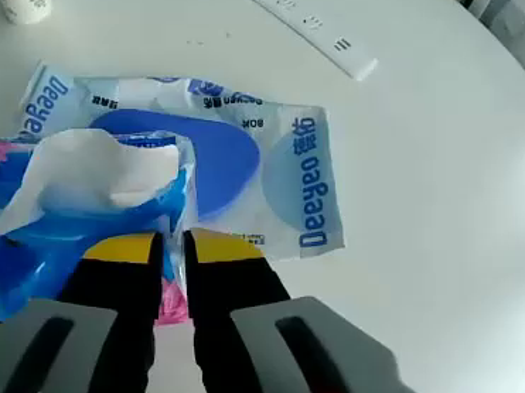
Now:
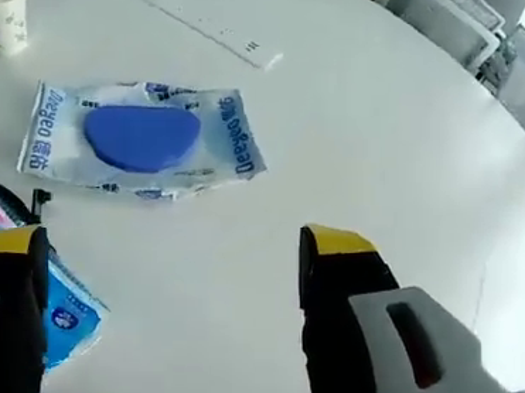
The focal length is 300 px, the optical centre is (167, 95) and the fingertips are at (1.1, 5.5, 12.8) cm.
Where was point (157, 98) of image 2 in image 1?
[203, 104]
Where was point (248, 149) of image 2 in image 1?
[323, 210]
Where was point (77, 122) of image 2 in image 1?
[80, 127]
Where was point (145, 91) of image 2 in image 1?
[187, 91]
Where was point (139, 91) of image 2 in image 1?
[179, 90]
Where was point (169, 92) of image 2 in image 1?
[222, 98]
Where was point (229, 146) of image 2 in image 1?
[298, 199]
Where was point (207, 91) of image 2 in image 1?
[278, 104]
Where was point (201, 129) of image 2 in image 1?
[261, 164]
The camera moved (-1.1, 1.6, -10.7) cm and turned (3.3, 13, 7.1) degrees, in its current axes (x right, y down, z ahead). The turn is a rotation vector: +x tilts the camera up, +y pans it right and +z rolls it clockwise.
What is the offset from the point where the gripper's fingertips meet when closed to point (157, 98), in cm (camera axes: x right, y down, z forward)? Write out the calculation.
Match in image 1: (203, 104)
Lens distortion: small
Without the rotation = (203, 104) rotated by (-3.3, -13, -7.1) degrees = (137, 121)
Disparity in y = 121 - 98 = 23 px
Pixels from centre = 121 - 95 = 26 px
Depth = (focal length * move down - pixels from centre * move ahead) / disparity = (300 * 1.6 - 26 * (-10.7)) / 23 = (480 - (-278.2)) / 23 = 758.2 / 23 = 33.0 cm
Right of the camera = (x - centre x) * depth / focal length = (157 - 167) * 33.0 / 300 = -1.1 cm
Down from the camera = (y - centre y) * depth / focal length = (98 - 95) * 33.0 / 300 = 0.3 cm
Offset = (right, down, depth) - fingertips = (-1.1, 0.3, 33.0) - (1.1, 5.5, 12.8) = (-2.2, -5.2, 20.2) cm
Is that point where the fingertips would close? no
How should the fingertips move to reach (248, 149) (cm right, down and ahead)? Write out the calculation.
Match in image 1: (323, 210)
Lens distortion: too large to triangulate
Estimated depth ≈ 26.7 cm
Right of the camera ≈ 7.5 cm
Down from the camera ≈ 5.0 cm
Offset = (right, down, depth) - fingertips = (7.5, 5.0, 26.7) - (1.1, 5.5, 12.8) = (6.4, -0.5, 13.9) cm
Is that point where the fingertips would close? no
